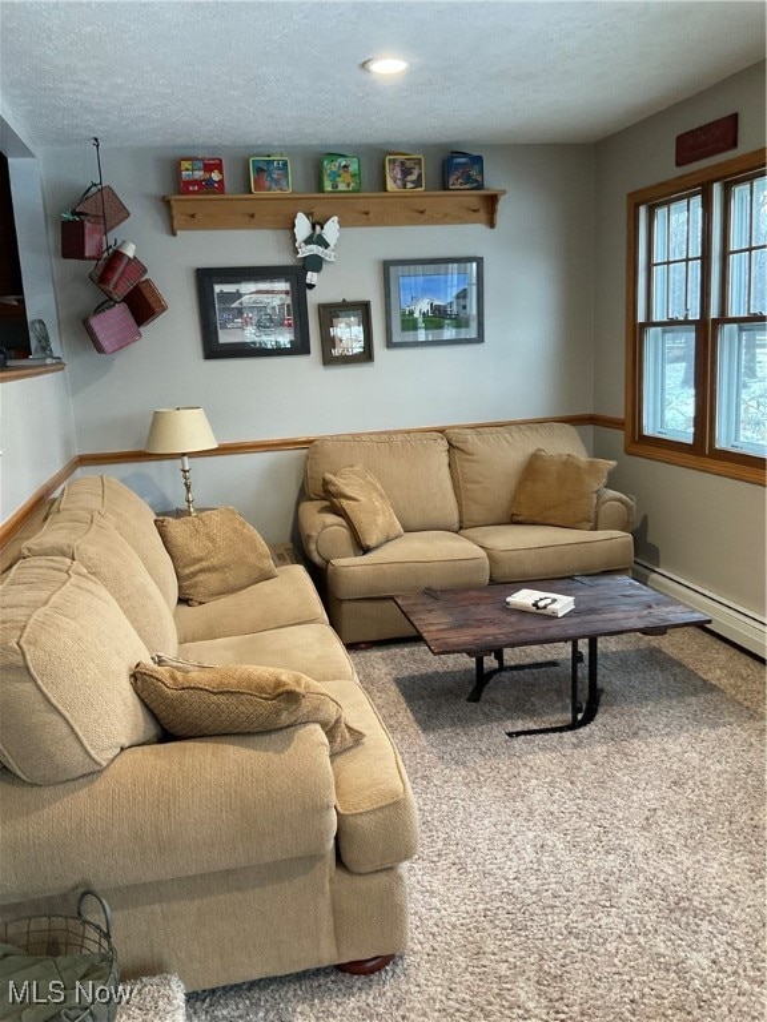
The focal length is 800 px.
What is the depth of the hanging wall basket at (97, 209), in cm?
394.5
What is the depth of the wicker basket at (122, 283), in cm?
401.6
